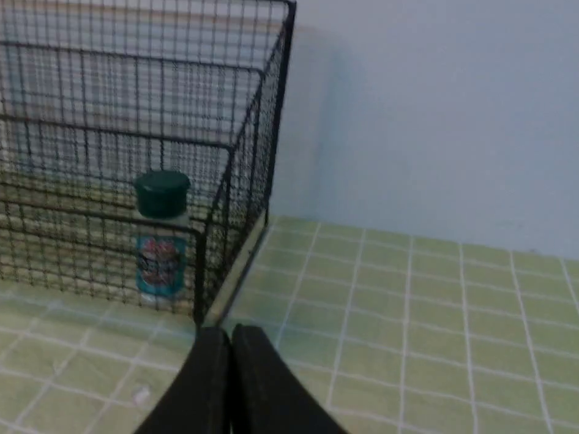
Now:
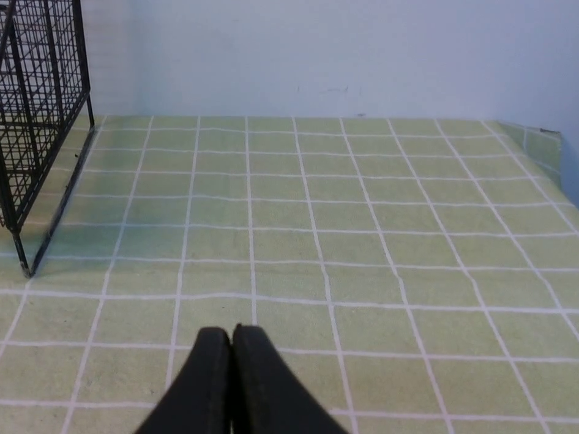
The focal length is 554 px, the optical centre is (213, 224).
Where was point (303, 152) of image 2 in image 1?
[466, 280]
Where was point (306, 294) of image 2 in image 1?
[455, 433]
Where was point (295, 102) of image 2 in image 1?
[463, 227]
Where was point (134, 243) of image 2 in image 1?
[292, 346]
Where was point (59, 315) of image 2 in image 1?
hidden
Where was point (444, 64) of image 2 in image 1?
out of view
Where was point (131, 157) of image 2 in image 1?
[296, 260]
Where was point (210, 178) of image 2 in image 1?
[368, 293]
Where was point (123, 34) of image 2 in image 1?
[305, 149]
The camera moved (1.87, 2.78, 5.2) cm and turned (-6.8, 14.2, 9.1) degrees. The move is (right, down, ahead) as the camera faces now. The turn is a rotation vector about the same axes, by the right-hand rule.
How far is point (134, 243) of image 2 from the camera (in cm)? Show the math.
Same point in image 1: (292, 346)
Lens distortion: small
Without the rotation = (292, 346) rotated by (6.8, -14.2, -9.1) degrees = (167, 275)
Parallax in x = 167 - 134 = 33 px
Pixels from centre = 167 - 213 = -46 px
Depth = (focal length * move right - pixels from centre * move ahead) / parallax = (554 * 1.87 - (-46) * 5.2) / 33 = (1035.98 - (-239.2)) / 33 = 1275.18 / 33 = 38.6 cm
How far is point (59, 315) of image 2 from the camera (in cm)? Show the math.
Same point in image 1: hidden, so can't triangulate
Estimated depth ~ 33.7 cm
